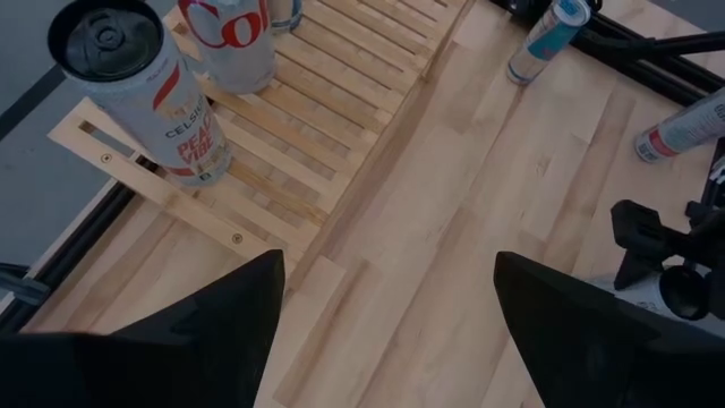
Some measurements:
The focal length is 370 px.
If I'm looking through this camera, how far away is the surface at <561, 56>? Answer in centimeters.
63.0 centimeters
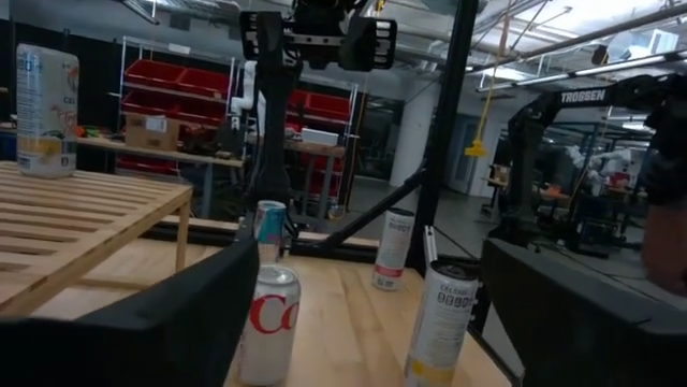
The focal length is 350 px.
If I'm looking through this camera, how far away is the surface at <384, 142>? Answer in centimeters.
524.5 centimeters
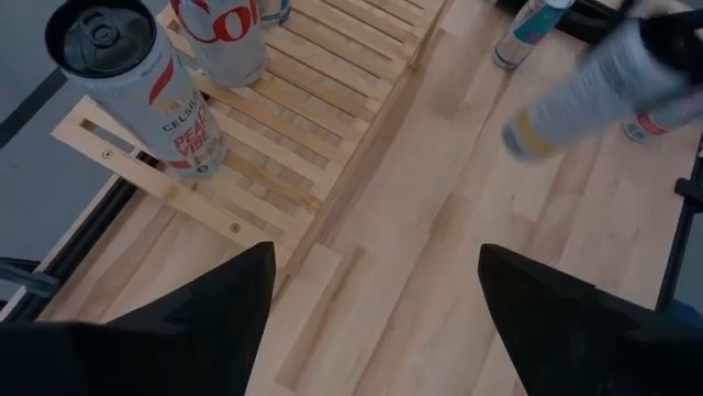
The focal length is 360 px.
If I'm looking through this camera, how far away is the surface at <142, 152>? Answer in centimeters.
36.8 centimeters
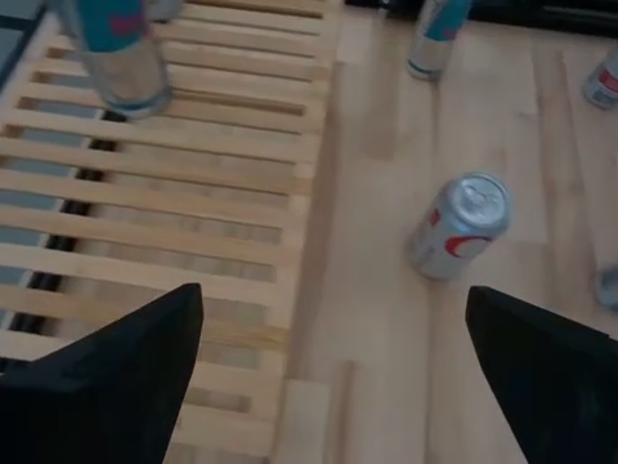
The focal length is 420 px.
If I'm looking through this camera, how far away is the surface at <563, 248>? Answer in centimeters.
46.8 centimeters
